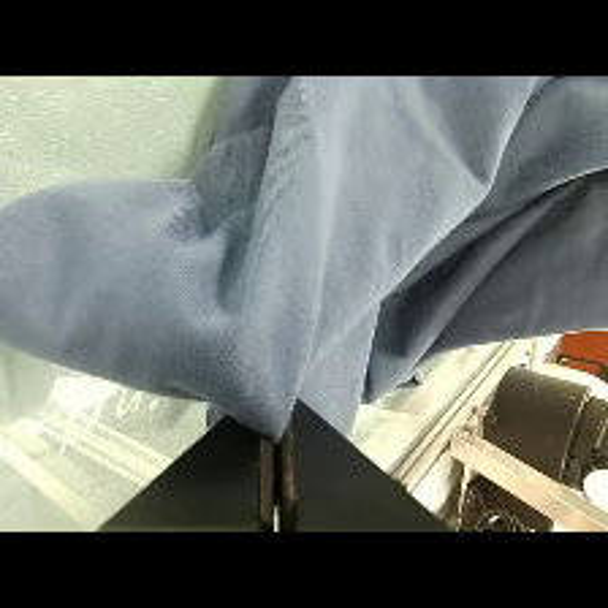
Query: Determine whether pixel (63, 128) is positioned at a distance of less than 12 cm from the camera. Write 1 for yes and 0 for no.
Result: 0
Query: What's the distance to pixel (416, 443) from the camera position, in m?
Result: about 0.491 m
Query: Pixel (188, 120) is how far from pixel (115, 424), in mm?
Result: about 104 mm
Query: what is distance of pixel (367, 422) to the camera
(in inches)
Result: about 15.8 in
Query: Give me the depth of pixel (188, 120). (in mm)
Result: about 213 mm
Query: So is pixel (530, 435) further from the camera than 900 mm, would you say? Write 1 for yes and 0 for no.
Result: 0
